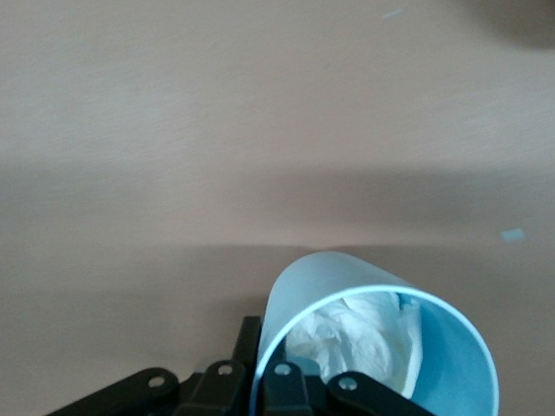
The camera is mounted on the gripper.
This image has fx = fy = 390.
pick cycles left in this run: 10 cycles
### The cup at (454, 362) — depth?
146 millimeters

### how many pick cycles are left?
10 cycles

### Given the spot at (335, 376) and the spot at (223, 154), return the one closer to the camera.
The spot at (335, 376)

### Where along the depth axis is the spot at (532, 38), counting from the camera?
194 millimeters

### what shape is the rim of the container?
round

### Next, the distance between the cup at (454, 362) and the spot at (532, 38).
164 millimeters

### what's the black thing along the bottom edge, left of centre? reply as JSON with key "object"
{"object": "robot gripper"}

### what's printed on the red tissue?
The crumpled tissue is white, not red, and no print is visible on it.

